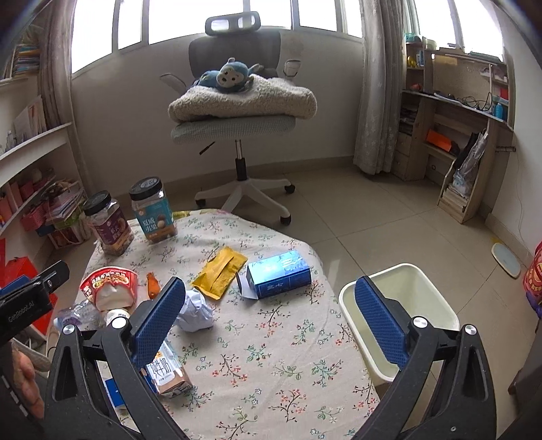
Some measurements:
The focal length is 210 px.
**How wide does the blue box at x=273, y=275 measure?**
I'd say 7.1 cm.

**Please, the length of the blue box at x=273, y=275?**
About 11.5 cm, I think.

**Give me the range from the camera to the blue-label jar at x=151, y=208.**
Maybe 46.2 cm.

